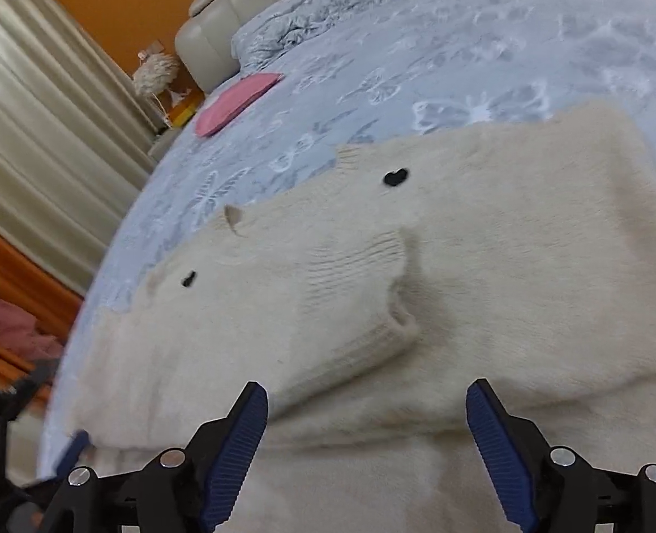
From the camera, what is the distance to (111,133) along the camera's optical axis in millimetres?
1571

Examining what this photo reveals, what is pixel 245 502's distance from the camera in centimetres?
15.9

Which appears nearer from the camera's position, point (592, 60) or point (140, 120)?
point (592, 60)

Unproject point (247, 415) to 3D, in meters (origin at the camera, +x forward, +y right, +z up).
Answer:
(0.098, -0.025, -0.044)

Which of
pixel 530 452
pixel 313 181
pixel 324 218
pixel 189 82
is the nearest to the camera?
pixel 530 452

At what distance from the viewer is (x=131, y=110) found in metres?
1.765

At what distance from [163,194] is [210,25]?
115.0cm

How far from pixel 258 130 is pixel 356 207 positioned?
39.4 centimetres

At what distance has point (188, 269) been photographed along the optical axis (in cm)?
35.4

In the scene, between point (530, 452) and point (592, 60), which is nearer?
point (530, 452)

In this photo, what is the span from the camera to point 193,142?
34.67 inches

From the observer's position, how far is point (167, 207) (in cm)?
61.9

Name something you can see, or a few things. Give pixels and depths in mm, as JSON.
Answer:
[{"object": "bed", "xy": [590, 48], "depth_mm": 239}, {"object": "cream sweater", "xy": [478, 270], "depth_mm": 159}, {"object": "collar", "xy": [234, 218], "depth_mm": 369}]

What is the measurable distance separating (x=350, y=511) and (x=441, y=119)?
30.2 cm

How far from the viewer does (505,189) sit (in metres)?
0.179

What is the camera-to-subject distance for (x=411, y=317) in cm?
15.7

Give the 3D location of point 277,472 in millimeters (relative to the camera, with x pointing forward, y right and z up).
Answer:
(161, -29, -107)

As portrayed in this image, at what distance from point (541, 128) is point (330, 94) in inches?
14.66
